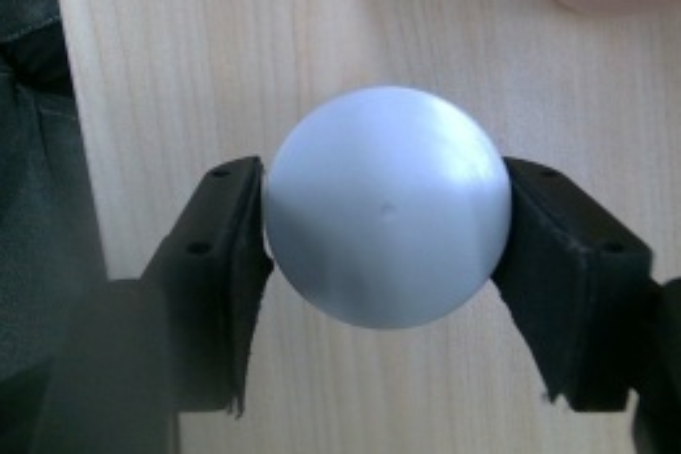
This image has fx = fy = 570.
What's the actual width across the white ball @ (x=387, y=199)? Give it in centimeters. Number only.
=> 3.9
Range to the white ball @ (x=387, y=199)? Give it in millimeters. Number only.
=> 88
